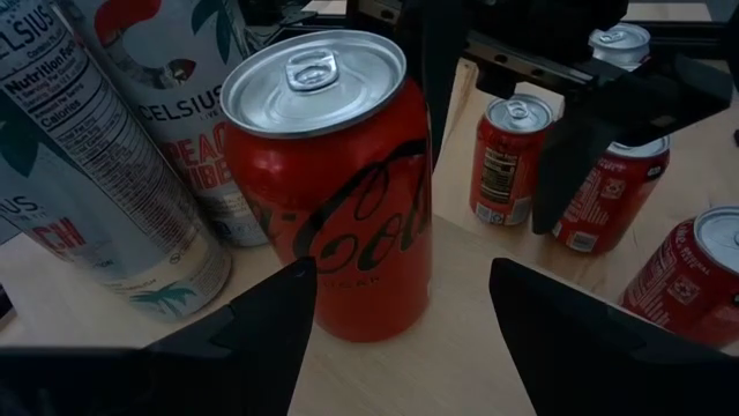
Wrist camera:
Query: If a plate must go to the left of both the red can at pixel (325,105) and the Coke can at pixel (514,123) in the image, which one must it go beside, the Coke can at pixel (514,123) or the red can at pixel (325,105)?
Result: the red can
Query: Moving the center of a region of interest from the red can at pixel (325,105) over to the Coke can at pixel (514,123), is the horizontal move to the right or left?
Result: right
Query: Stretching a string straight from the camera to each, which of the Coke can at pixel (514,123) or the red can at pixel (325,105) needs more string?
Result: the Coke can
